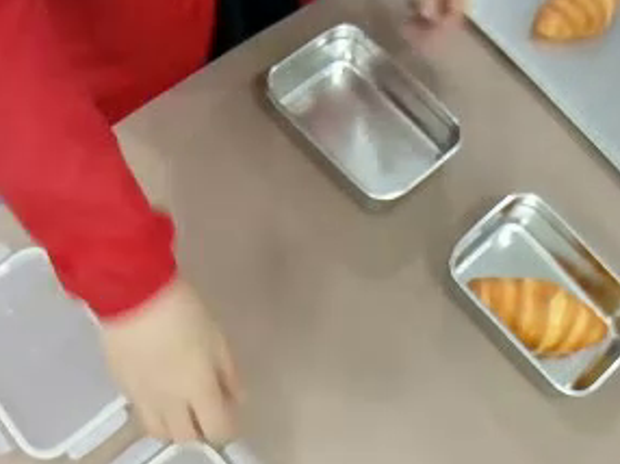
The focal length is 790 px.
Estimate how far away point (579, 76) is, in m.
0.853
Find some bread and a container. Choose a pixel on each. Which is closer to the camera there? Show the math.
Bread: pixel (538, 311), depth ≈ 72.0 cm
Container: pixel (360, 111), depth ≈ 79.5 cm
Compare the depths: 72.0 < 79.5
Closer to the camera: bread
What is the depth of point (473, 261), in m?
0.769
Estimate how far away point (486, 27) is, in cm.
84.6
